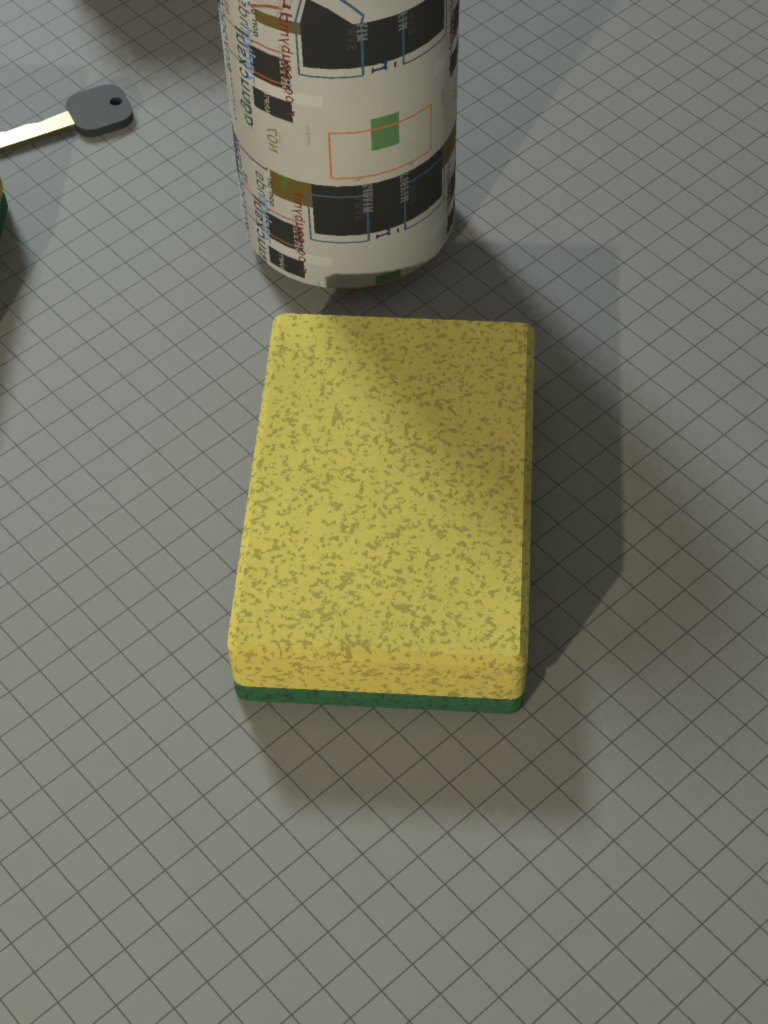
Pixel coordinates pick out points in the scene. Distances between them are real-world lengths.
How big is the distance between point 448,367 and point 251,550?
0.076m

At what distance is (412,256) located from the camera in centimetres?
48.4

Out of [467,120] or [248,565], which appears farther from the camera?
[467,120]

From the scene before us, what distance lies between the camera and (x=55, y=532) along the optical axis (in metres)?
0.444

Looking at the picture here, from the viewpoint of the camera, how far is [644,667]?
41.7 centimetres

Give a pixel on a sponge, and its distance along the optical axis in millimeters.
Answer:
(389, 517), 415 millimeters

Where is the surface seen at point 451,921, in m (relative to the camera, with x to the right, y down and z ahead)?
(0.015, 0.091, 0.379)

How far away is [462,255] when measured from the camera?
502mm

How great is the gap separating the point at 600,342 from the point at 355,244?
0.074 metres

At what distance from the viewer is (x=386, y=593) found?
1.319ft

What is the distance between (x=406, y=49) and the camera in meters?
0.425

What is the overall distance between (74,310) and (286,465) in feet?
0.340

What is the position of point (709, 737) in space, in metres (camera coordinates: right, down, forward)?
(0.078, 0.054, 0.405)

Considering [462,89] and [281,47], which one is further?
[462,89]

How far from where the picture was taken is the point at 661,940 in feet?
1.232

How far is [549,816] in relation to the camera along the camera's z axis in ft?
1.292

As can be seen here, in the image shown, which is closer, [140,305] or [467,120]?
[140,305]

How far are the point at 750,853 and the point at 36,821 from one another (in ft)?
0.540
